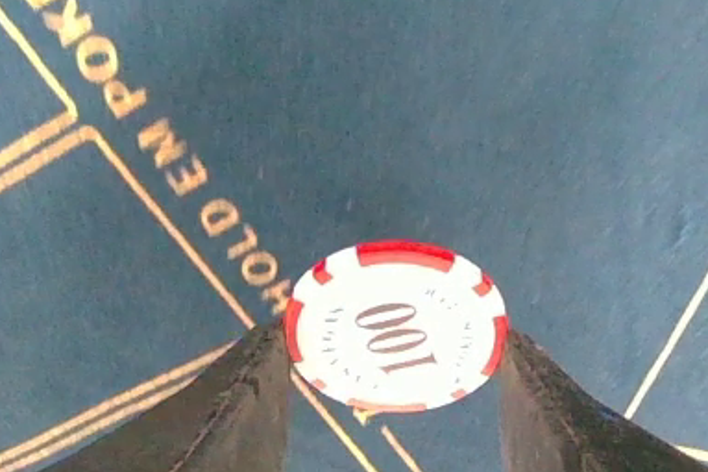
Tell me how wide the red-and-white chip is. Measure in centimeters.
3.8 centimeters
